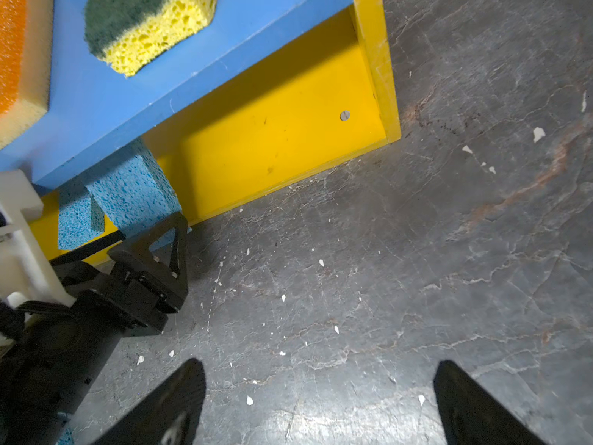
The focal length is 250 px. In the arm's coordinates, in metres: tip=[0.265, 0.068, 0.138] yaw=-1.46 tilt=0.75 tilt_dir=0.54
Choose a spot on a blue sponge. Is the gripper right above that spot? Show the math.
Blue sponge: pixel (80, 211)
Going straight down, the gripper lands at: (381, 323)
Gap right in the image ≈ -0.397 m
Gap up in the image ≈ 0.118 m
Image right, in the arm's axes = (cos(yaw), sin(yaw)) = (cos(-1.46), sin(-1.46)) = (0.111, -0.994)
Image up, in the arm's axes = (-sin(yaw), cos(yaw)) = (0.994, 0.111)
Move = gap right × image right + gap up × image up = -0.397 × (0.111, -0.994) + 0.118 × (0.994, 0.111) = (0.073, 0.408) m
Goal = tip + move = (0.265, 0.068) + (0.073, 0.408) = (0.338, 0.476) m
Distance to move = √(0.073² + 0.408²) = 0.414 m
Lined up (within 0.02 m)? 0.414 ≥ 0.02, so no
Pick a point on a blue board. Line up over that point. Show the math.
Blue board: pixel (105, 108)
Going straight down, the gripper lands at: (381, 323)
Gap right in the image ≈ -0.135 m
Gap up in the image ≈ 0.125 m
Image right, in the arm's axes = (cos(yaw), sin(yaw)) = (cos(-1.46), sin(-1.46)) = (0.111, -0.994)
Image up, in the arm's axes = (-sin(yaw), cos(yaw)) = (0.994, 0.111)
Move = gap right × image right + gap up × image up = -0.135 × (0.111, -0.994) + 0.125 × (0.994, 0.111) = (0.109, 0.148) m
Goal = tip + move = (0.265, 0.068) + (0.109, 0.148) = (0.374, 0.216) m
Distance to move = √(0.109² + 0.148²) = 0.184 m
Lined up before moving (within 0.02 m)? 0.184 ≥ 0.02, so no
